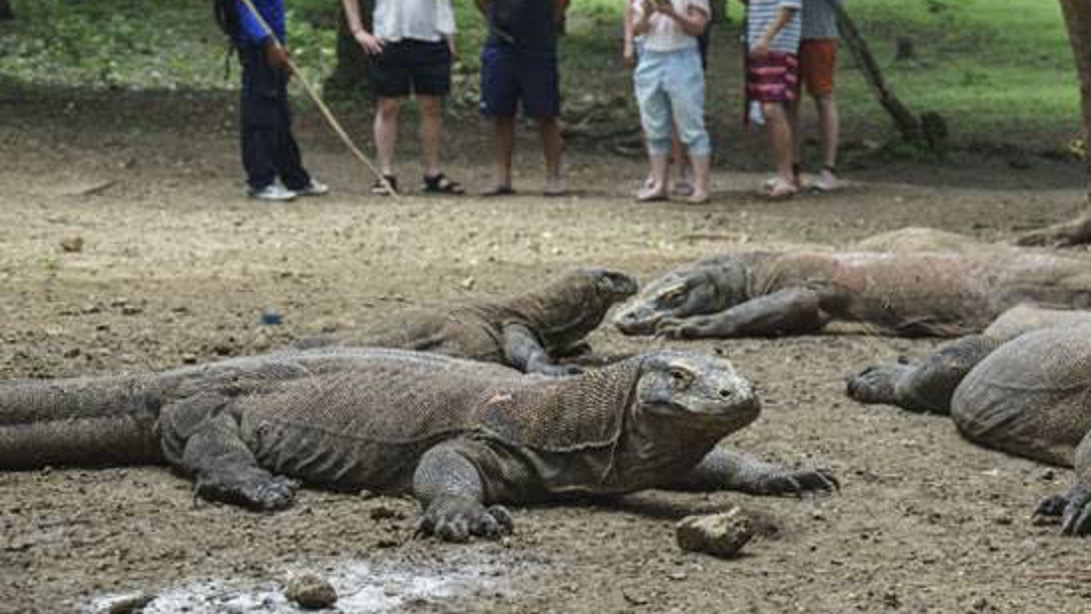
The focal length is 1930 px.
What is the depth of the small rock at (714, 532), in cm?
388.7
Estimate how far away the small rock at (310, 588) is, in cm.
345.3
